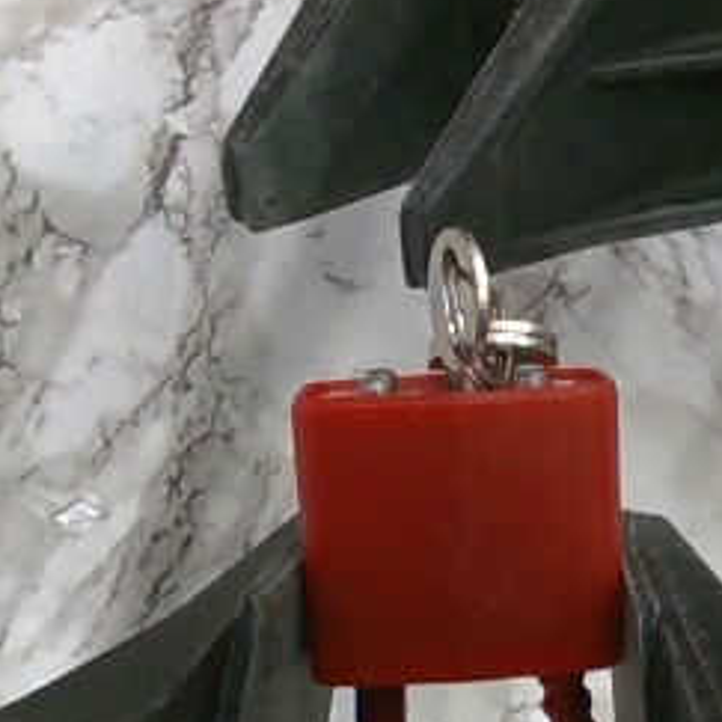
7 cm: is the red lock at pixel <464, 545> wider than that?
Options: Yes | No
No
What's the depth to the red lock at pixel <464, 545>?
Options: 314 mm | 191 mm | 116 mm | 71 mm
116 mm
